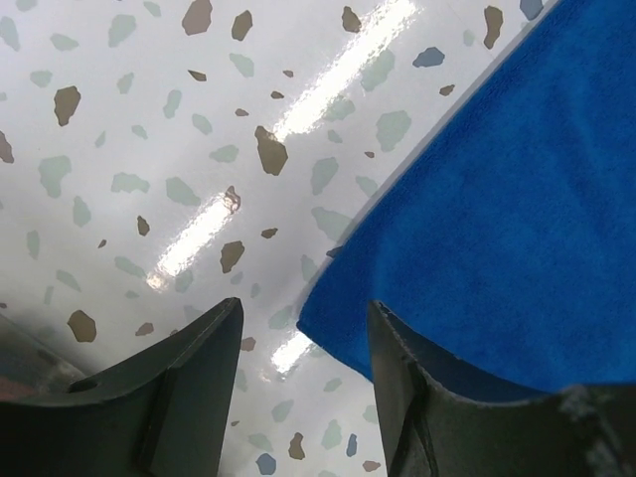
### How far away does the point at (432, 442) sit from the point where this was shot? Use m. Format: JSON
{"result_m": 0.063}

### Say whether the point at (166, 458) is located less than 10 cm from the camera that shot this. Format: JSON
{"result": true}

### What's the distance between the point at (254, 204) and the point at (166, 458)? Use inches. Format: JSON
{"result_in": 5.6}

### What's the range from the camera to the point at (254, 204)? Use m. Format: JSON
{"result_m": 0.202}

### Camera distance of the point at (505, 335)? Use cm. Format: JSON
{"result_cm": 22.2}

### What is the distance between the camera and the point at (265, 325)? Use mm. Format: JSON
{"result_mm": 217}

